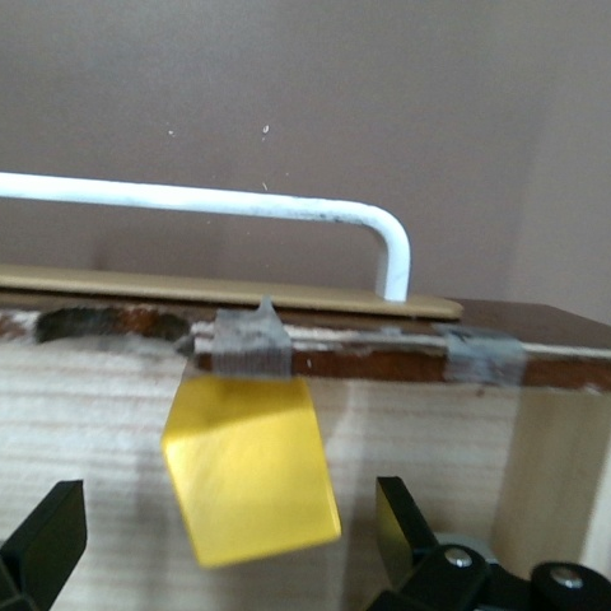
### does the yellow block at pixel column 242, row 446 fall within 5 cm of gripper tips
Yes

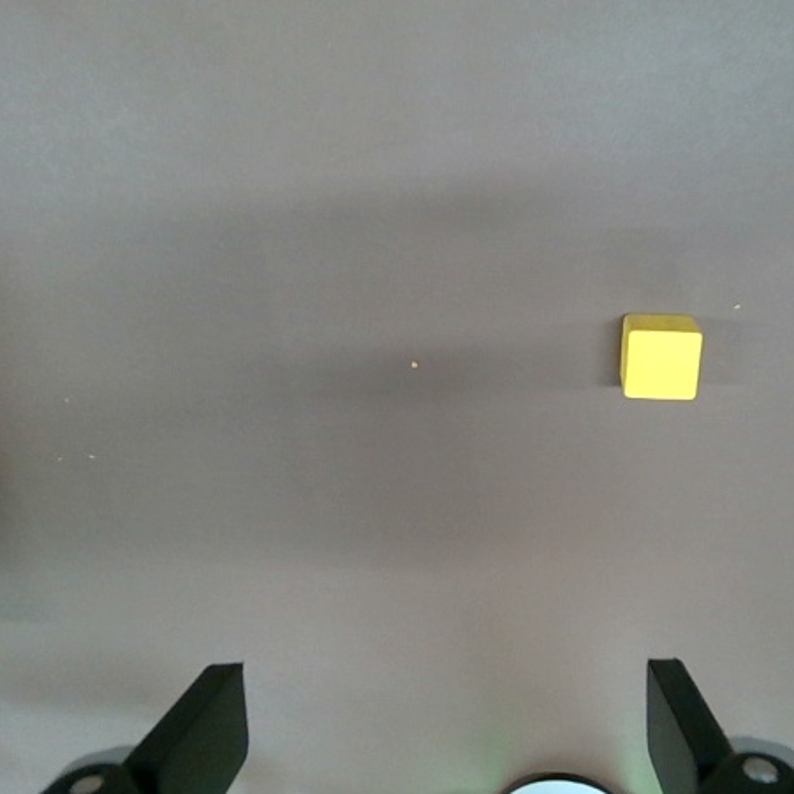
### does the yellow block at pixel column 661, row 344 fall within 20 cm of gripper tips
No

